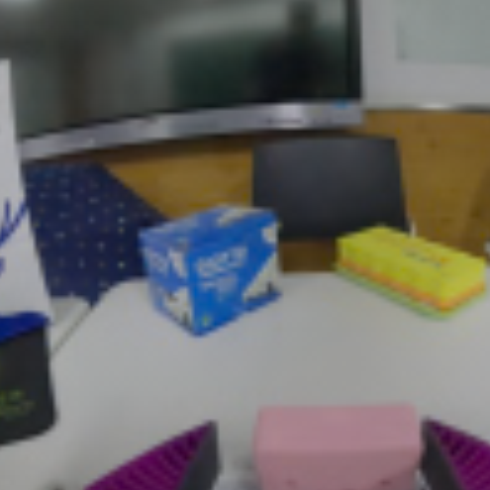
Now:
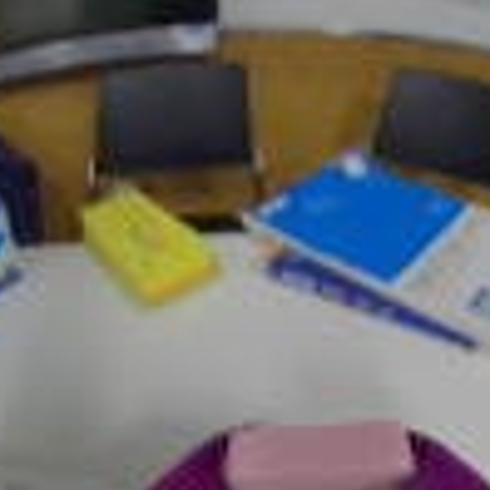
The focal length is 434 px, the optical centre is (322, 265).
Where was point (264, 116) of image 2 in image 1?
[404, 191]
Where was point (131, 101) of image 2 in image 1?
[288, 170]
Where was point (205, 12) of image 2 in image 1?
[350, 90]
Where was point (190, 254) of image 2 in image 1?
[468, 270]
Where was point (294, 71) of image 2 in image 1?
[430, 148]
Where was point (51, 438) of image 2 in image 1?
hidden
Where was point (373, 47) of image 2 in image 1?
out of view
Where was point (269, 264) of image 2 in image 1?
out of view
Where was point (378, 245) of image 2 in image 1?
out of view
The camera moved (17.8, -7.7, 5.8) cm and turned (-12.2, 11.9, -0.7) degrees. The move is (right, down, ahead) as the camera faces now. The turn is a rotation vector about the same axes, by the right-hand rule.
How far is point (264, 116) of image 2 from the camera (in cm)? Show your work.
In image 1: (404, 191)
Lens distortion: too large to triangulate
Depth by eye: about 137.8 cm
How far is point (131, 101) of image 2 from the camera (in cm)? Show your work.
In image 1: (288, 170)
Lens distortion: too large to triangulate
Depth by eye: about 100.2 cm
